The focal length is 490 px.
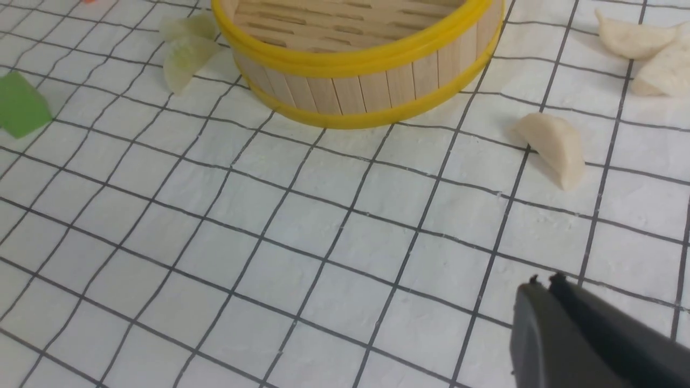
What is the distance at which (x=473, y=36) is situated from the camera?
336 millimetres

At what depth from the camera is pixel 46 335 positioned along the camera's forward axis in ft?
1.05

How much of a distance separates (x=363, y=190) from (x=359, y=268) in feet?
0.19

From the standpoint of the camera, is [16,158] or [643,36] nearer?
[643,36]

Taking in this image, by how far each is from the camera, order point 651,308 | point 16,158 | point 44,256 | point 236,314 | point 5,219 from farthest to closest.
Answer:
point 16,158
point 5,219
point 44,256
point 236,314
point 651,308

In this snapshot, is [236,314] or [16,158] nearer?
[236,314]

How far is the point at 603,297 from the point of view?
0.888 feet

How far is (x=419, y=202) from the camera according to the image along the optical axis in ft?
1.06

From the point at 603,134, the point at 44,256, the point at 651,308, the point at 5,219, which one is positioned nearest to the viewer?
the point at 651,308

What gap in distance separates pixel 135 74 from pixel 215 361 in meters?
0.29

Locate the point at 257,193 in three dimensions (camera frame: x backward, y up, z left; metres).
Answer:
(-0.350, 0.007, 0.070)

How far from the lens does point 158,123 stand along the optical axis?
16.01 inches

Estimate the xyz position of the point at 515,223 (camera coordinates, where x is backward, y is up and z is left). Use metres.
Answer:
(-0.303, -0.013, -0.099)

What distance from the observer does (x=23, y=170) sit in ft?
1.33

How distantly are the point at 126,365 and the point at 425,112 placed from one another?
0.26 m

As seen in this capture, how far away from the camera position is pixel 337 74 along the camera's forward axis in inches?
12.59

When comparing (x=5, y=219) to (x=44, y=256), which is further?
(x=5, y=219)

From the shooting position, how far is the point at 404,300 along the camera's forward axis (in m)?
0.29

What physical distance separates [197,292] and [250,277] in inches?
1.40

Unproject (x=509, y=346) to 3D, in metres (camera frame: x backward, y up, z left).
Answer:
(-0.265, -0.078, -0.083)

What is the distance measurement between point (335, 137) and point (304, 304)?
13.1cm

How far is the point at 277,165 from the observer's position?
1.183 feet

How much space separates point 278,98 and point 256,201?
0.264 ft
